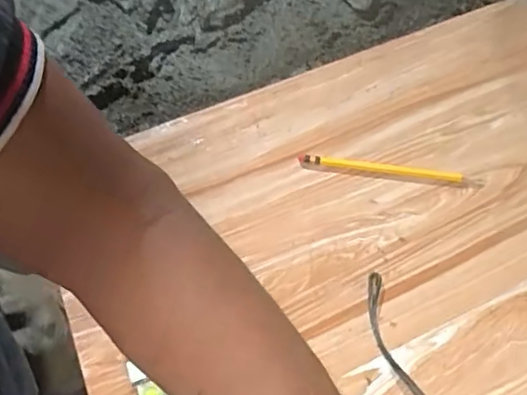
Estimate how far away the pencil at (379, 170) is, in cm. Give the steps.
Opposite edges: (297, 159), (482, 181)
Real size across the line of sight ≈ 16.3 cm
Size in pixels = √((482 − 297)² + (181 − 159)²) = 186 px
Focal length ≈ 560 px
Distance = focal length × real size / size in pixels = 560 × 16.3 / 186 = 49.1 cm
